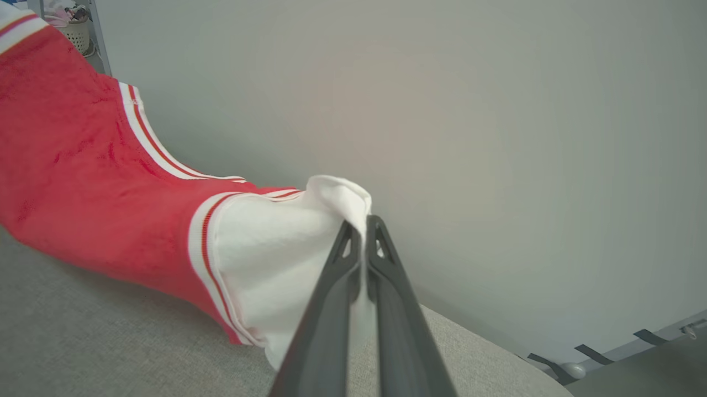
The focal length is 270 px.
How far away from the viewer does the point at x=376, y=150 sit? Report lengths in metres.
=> 0.42 metres
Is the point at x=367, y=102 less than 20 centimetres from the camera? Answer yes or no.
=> no
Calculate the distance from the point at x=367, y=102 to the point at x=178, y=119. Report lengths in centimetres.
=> 43 centimetres
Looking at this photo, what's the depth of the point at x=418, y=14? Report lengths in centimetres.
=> 31 centimetres
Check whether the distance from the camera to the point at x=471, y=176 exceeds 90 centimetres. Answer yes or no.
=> no
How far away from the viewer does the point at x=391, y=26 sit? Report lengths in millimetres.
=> 325 millimetres
